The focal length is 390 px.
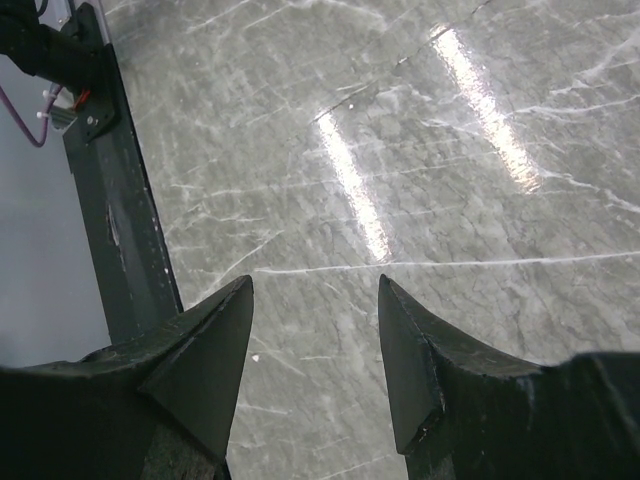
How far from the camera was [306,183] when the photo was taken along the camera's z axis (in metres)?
0.36

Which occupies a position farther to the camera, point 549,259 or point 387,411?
point 387,411

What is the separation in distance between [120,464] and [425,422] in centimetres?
5.4

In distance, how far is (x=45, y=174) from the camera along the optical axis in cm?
56.3

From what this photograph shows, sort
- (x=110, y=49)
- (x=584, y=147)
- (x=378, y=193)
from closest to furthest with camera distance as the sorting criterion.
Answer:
(x=584, y=147), (x=378, y=193), (x=110, y=49)

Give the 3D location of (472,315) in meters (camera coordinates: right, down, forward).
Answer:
(0.104, 0.056, 0.282)

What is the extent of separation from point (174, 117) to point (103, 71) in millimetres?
152

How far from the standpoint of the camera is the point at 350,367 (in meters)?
0.32

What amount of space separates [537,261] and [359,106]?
18.7 cm

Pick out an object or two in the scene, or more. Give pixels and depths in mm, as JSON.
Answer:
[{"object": "black base bar", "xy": [120, 230], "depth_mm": 471}]

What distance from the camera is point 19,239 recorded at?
1.761 ft

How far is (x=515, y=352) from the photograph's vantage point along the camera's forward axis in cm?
26.7

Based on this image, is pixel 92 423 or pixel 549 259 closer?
pixel 92 423

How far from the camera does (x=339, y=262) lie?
0.34 metres

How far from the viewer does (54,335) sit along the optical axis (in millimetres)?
514

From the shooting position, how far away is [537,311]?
0.26 metres

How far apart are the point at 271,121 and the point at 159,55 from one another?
0.670 feet

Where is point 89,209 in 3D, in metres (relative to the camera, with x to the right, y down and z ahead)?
(-0.308, -0.037, 0.504)
